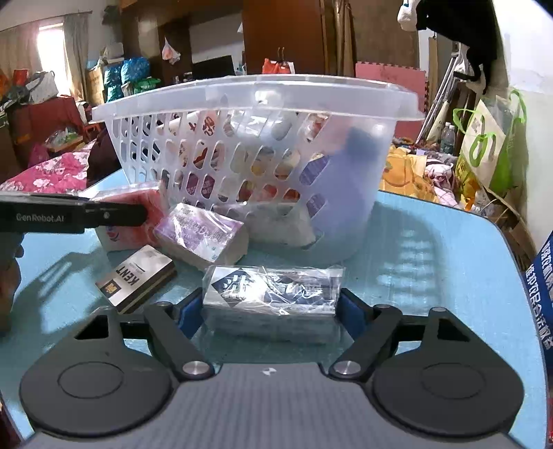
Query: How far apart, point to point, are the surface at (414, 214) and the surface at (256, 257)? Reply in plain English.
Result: approx 16.9cm
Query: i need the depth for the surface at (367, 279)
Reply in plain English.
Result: I'd estimate 17.6cm.
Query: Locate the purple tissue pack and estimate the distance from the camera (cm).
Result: (200, 234), 18.1cm
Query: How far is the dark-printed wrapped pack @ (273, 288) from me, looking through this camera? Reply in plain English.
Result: Roughly 11.7cm.
